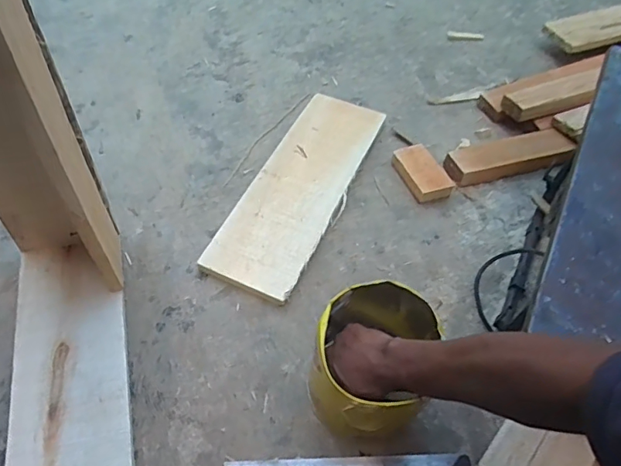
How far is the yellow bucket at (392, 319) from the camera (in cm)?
61.0
